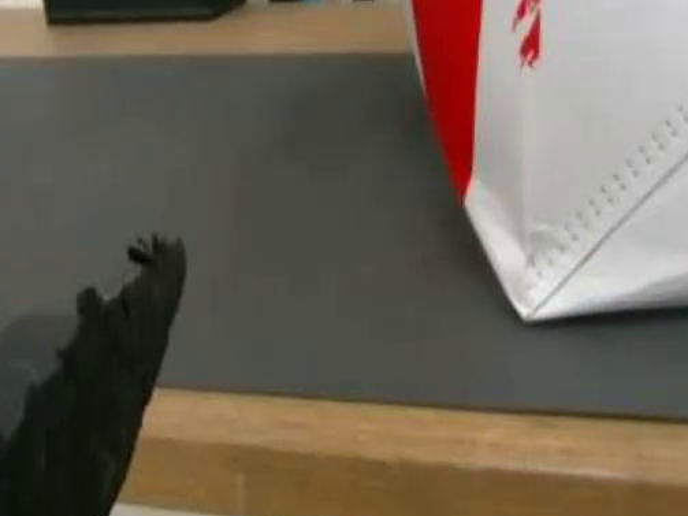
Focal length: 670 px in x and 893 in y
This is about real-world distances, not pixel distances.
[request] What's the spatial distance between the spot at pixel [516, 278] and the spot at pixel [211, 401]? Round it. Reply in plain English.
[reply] approx 5 inches
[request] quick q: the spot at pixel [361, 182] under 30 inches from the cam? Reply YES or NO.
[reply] YES
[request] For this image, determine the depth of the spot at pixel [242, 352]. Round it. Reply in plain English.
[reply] It's 10 inches away.
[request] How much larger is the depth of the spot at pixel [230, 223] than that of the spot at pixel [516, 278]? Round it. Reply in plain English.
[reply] The spot at pixel [230, 223] sits 4 inches further back.
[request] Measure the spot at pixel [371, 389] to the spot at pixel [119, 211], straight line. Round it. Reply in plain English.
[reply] About 8 inches.
